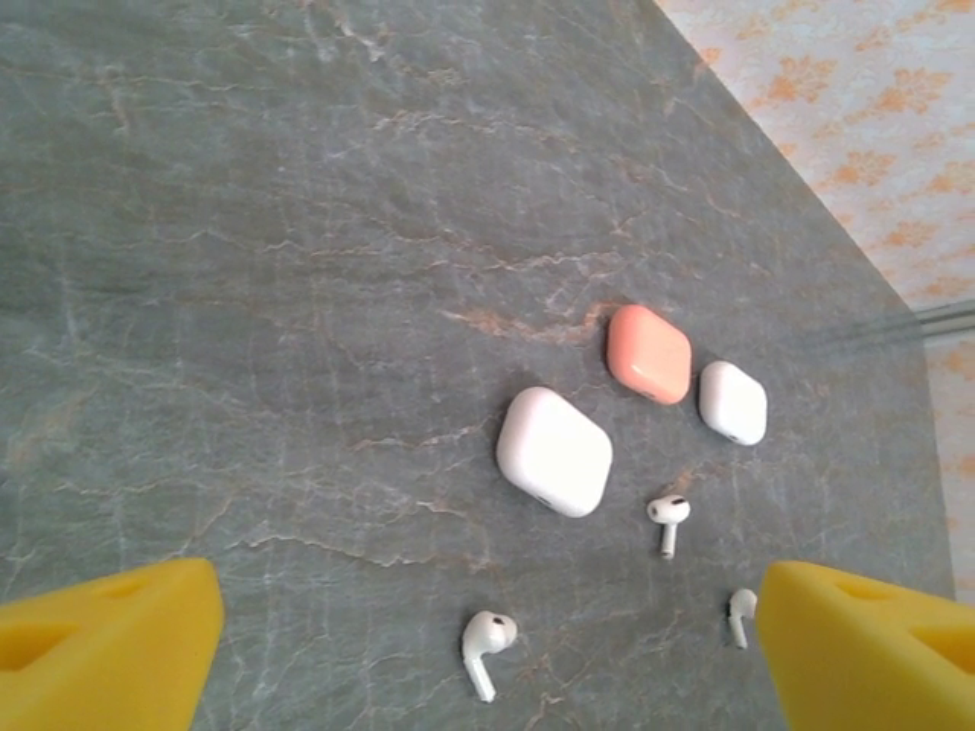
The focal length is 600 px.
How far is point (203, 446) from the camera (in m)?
0.181
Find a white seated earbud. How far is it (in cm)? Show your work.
Pixel: (489, 632)
Edges: (472, 682), (497, 613)
Apparent span = √((497 - 472)² + (682 - 613)²) = 73 px
Real span ≈ 2.6 cm
Depth = focal length × real span / apparent span = 600 × 2.6 / 73 = 21.4 cm
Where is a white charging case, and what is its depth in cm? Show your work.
Pixel: (553, 450)
Edges: (528, 494), (581, 413)
Apparent span = √((581 - 528)² + (494 - 413)²) = 97 px
Real span ≈ 4.2 cm
Depth = focal length × real span / apparent span = 600 × 4.2 / 97 = 26.0 cm
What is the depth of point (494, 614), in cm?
22.9
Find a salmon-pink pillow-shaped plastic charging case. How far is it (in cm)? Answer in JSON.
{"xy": [648, 354], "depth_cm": 31.1}
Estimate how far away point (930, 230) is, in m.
0.664
